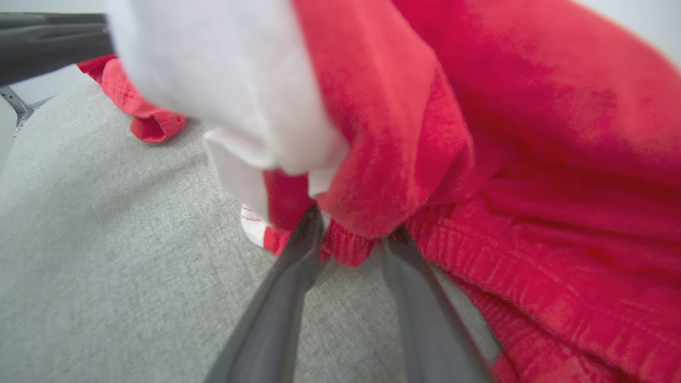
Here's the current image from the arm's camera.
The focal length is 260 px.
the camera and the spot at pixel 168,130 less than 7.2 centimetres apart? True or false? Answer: false
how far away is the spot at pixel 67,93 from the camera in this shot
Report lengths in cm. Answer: The camera is 21 centimetres from the spot at pixel 67,93.
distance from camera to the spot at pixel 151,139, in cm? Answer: Roughly 15 centimetres from the viewpoint.
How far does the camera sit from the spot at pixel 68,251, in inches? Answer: Estimated at 5 inches.
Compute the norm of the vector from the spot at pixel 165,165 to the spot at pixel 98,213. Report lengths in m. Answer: roughly 0.04 metres
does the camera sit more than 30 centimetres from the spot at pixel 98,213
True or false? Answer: false
